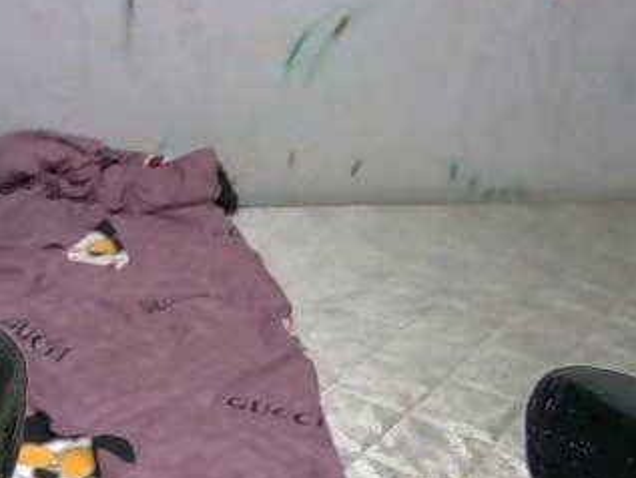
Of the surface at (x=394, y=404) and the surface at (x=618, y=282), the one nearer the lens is the surface at (x=394, y=404).
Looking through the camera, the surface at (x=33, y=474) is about 65.0 cm away.
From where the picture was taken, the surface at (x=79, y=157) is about 125.2 cm away.
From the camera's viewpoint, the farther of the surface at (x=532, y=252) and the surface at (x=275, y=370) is the surface at (x=532, y=252).
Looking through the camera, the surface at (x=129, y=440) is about 70.0 cm away.
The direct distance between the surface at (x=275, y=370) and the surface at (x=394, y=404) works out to 12.7 cm.
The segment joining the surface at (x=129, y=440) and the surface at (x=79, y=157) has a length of 66.3 cm.
